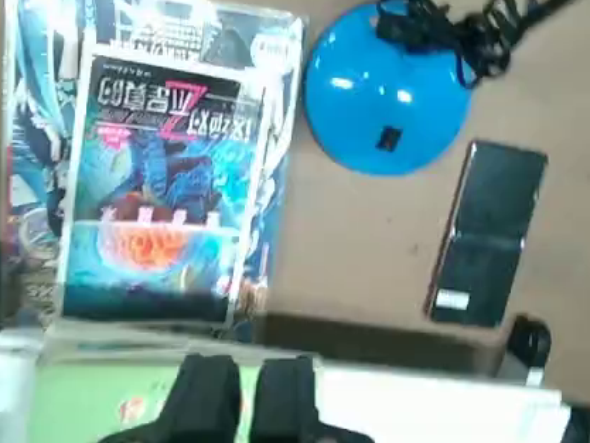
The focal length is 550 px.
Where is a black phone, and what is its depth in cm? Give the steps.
Pixel: (474, 271)
Endpoints: (460, 323), (510, 146)
Span in the image = √((510 - 460)² + (323 - 146)²) = 184 px
Real span ≈ 16.5 cm
Depth = focal length · real span / span in the image = 550 · 16.5 / 184 = 49.3 cm
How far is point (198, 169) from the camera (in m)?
0.416
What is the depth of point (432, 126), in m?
0.443
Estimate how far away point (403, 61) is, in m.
0.420
